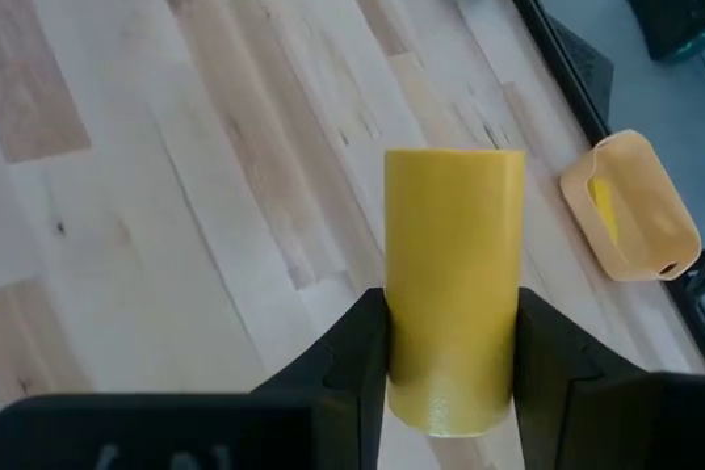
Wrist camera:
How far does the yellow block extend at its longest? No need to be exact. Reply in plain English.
Looks like 6 centimeters.
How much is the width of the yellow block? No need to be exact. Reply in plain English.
My estimate is 3 centimeters.
